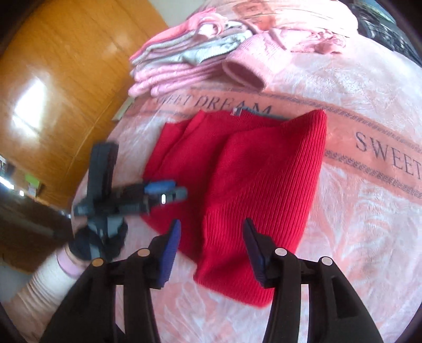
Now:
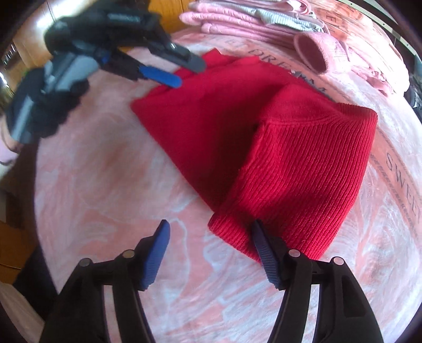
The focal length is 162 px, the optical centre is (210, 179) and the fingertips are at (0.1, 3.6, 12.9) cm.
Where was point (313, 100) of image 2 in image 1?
[251, 148]
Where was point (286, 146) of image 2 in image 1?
[227, 222]
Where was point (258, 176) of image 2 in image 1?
[213, 248]
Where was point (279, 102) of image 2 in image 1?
[217, 179]
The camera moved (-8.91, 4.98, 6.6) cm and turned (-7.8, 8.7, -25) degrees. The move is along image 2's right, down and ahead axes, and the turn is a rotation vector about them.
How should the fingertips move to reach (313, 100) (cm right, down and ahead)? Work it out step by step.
In image 1: (251, 148)
Lens distortion: too large to triangulate
Estimated depth ≈ 15.7 cm
Right of the camera ≈ 13.1 cm
Down from the camera ≈ -10.1 cm
Offset = (right, down, depth) - fingertips = (13.1, -10.1, 15.7) - (0.1, 3.6, 12.9) = (13.0, -13.7, 2.8) cm
If I closed now, would that point be between the fingertips? no
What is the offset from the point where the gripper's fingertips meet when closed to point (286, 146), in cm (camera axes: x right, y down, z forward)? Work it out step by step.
In image 1: (227, 222)
Lens distortion: small
Corrected for the turn = (227, 222) rotated by (7.8, -8.7, 25) degrees = (188, 198)
Parallax in x = 188 - 286 = -98 px
Pixels from centre = 188 - 210 = -22 px
Depth = (focal length * move right - pixels from centre * move ahead) / parallax = (162 * (-8.91) - (-22) * 6.6) / (-98) = (-1443.42 - (-145.2)) / (-98) = -1298.22 / (-98) = 13.2 cm
Right of the camera ≈ 6.7 cm
Down from the camera ≈ -3.0 cm
Offset = (right, down, depth) - fingertips = (6.7, -3.0, 13.2) - (0.1, 3.6, 12.9) = (6.6, -6.6, 0.3) cm
If I closed now, would that point be between the fingertips? no
